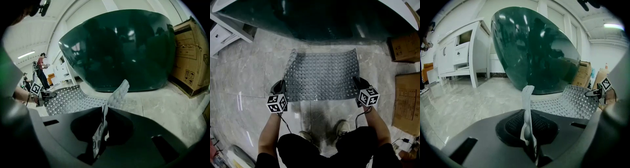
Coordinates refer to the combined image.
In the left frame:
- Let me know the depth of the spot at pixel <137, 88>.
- 32.4 centimetres
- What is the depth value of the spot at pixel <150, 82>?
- 26.2 centimetres
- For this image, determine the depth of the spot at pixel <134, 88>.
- 33.0 centimetres
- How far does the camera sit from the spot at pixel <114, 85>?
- 36.9 centimetres
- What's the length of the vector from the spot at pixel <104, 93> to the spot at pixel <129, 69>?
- 28.9 centimetres
